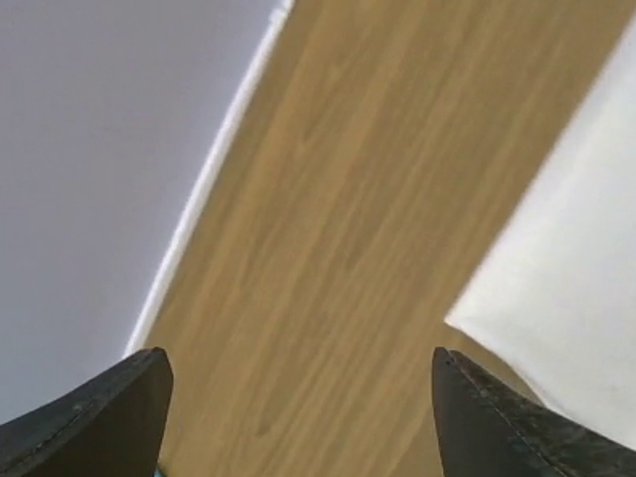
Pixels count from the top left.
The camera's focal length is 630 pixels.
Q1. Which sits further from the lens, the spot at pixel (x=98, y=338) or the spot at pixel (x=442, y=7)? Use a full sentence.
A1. Ranking the spot at pixel (x=442, y=7) and the spot at pixel (x=98, y=338) by depth, the farther comes out as the spot at pixel (x=98, y=338).

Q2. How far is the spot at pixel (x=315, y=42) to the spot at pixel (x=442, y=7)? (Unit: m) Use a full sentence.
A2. Measured in 3D, the distance from the spot at pixel (x=315, y=42) to the spot at pixel (x=442, y=7) is 0.089 m.

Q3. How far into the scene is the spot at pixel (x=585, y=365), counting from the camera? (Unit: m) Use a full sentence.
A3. The image puts the spot at pixel (x=585, y=365) at a depth of 0.241 m.

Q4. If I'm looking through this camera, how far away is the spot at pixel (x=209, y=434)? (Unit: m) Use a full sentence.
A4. In camera coordinates, the spot at pixel (x=209, y=434) has a depth of 0.395 m.

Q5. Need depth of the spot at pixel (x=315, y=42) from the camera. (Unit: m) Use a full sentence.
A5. The range from the camera to the spot at pixel (x=315, y=42) is 0.384 m.

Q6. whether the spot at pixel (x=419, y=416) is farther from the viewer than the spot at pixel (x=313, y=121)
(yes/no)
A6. No.

